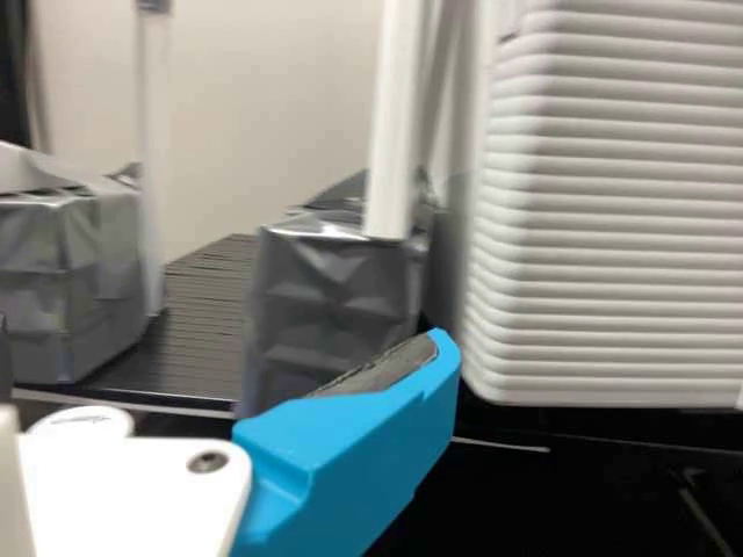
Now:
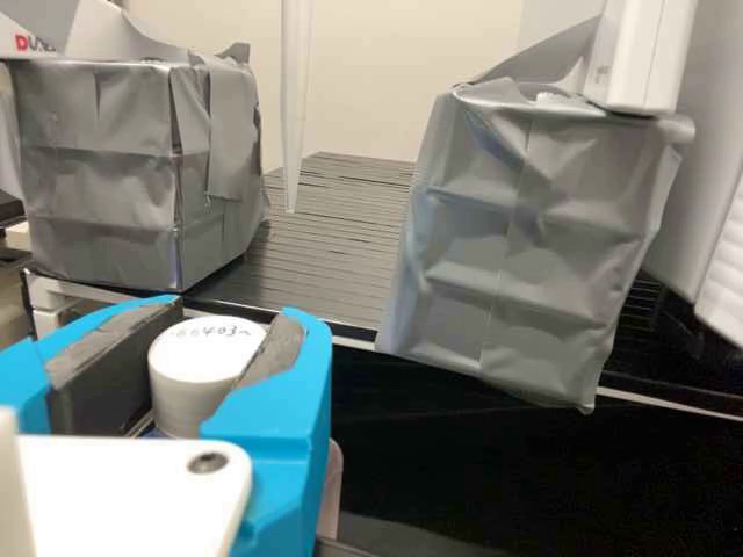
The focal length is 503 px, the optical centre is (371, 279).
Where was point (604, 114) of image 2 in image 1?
[368, 239]
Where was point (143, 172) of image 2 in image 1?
[36, 286]
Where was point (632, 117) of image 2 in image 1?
[385, 242]
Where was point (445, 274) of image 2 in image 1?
[279, 354]
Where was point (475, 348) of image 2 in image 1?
hidden
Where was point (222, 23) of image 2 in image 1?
[136, 123]
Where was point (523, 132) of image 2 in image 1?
[317, 252]
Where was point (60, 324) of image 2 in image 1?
out of view
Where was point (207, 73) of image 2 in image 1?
[96, 201]
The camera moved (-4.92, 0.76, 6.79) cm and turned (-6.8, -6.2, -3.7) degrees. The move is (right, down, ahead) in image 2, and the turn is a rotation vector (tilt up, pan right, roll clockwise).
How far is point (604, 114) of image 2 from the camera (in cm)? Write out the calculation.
In image 1: (368, 239)
Lens distortion: small
With the camera's turn undone = (368, 239) rotated by (6.8, 6.2, 3.7) degrees = (428, 179)
Shift in x = 428 - 604 = -176 px
Pixels from centre = 428 - 371 = 57 px
Depth = (focal length * move right - pixels from centre * move ahead) / shift = (503 * (-4.92) - 57 * 6.79) / (-176) = (-2474.76 - 387.03) / (-176) = -2861.79 / (-176) = 16.3 cm
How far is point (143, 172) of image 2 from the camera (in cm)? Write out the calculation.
In image 1: (36, 286)
Lens distortion: small
With the camera's turn undone = (36, 286) rotated by (6.8, 6.2, 3.7) degrees = (109, 209)
Shift in y = 209 - 172 = 37 px
Pixels from centre = 209 - 279 = -70 px
Depth = (focal length * move down - pixels from centre * move ahead) / shift = (503 * 0.76 - (-70) * 6.79) / 37 = (382.28 - (-475.3)) / 37 = 857.58 / 37 = 23.2 cm
